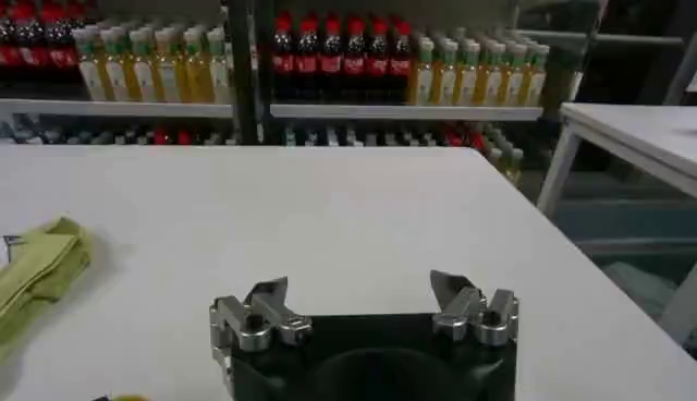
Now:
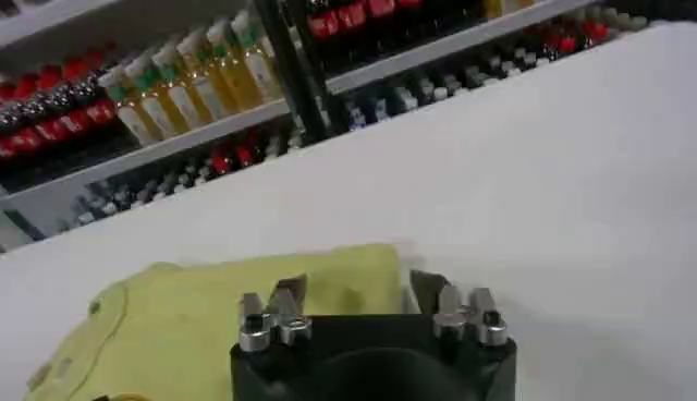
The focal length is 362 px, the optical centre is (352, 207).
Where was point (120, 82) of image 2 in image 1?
[92, 40]
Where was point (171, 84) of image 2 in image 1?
[139, 59]
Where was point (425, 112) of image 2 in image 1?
[311, 150]
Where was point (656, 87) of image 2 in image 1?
[432, 178]
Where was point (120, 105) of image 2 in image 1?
[84, 58]
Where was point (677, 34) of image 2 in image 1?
[468, 155]
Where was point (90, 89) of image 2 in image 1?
[61, 35]
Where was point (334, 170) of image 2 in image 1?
[236, 165]
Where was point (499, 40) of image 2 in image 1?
[414, 122]
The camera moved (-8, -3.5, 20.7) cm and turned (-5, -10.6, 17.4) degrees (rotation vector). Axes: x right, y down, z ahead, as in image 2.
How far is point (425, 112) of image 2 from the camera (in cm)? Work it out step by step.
In image 1: (311, 150)
Lens distortion: small
With the camera's turn undone = (311, 150) rotated by (5, 10.6, -17.4) degrees = (357, 123)
Disparity in x = 357 − 425 = -68 px
Pixels from centre = 357 − 352 = 5 px
Depth = (focal length × move right − pixels from centre × move ahead) / disparity = (362 × (-8) − 5 × 20.7) / (-68) = (-2896 − 103.5) / (-68) = -2999.5 / (-68) = 44.1 cm
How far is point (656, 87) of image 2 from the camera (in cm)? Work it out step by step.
In image 1: (432, 178)
Lens distortion: small
With the camera's turn undone = (432, 178) rotated by (5, 10.6, -17.4) degrees = (488, 109)
Disparity in x = 488 − 656 = -168 px
Pixels from centre = 488 − 352 = 136 px
Depth = (focal length × move right − pixels from centre × move ahead) / disparity = (362 × (-8) − 136 × 20.7) / (-168) = (-2896 − 2815.2) / (-168) = -5711.2 / (-168) = 34.0 cm
